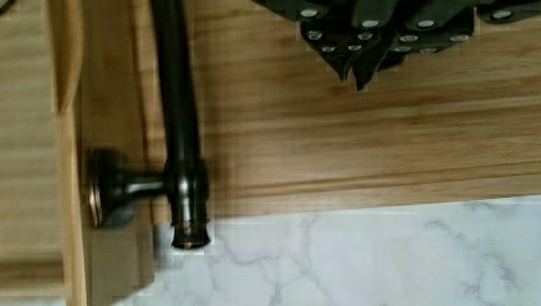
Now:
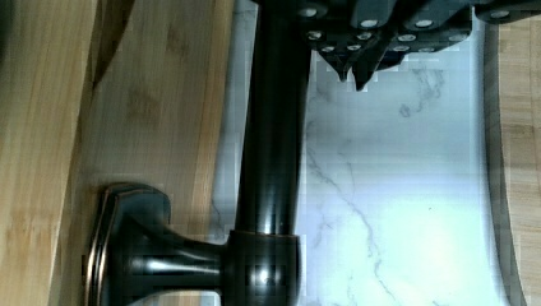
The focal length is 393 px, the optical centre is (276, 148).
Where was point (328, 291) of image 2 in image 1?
out of view
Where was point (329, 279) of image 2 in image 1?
out of view
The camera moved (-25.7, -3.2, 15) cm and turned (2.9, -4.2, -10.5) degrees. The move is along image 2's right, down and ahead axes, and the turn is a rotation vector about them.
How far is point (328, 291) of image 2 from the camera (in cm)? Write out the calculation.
Match in image 1: out of view, so can't triangulate
Estimated depth: about 20.7 cm
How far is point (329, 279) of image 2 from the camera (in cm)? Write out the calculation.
Match in image 1: out of view, so can't triangulate
Estimated depth: about 20.8 cm
